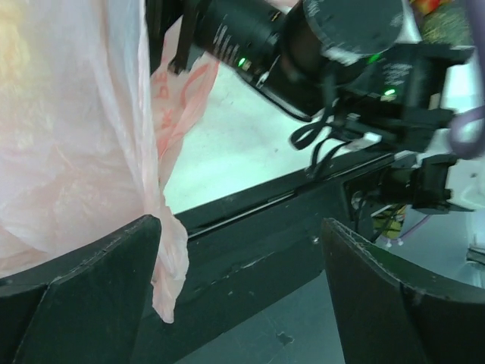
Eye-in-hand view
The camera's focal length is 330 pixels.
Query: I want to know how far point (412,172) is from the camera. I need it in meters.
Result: 0.512 m
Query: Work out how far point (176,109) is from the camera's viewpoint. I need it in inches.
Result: 14.3 in
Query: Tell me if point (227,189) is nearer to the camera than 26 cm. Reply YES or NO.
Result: NO
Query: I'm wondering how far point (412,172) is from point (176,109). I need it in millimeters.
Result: 379 mm
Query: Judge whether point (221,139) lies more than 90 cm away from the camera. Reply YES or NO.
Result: NO
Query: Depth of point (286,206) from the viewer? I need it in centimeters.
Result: 47.1 cm
